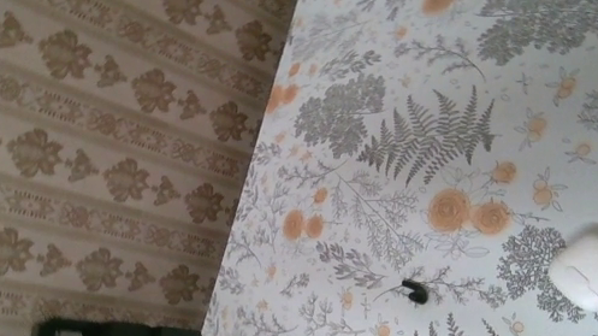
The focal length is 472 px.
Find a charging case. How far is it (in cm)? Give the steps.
Location: (587, 272)
Edges: (583, 234), (583, 308)
Size in pixels = 308 - 234 = 74 px
True size ≈ 5.0 cm
Distance from the camera = focal length * true size / size in pixels = 472 * 5.0 / 74 = 31.9 cm
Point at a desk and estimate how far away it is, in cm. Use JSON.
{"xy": [476, 101], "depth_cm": 43.0}
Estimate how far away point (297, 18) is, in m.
0.722
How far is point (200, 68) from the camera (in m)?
0.748
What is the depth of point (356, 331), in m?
0.480
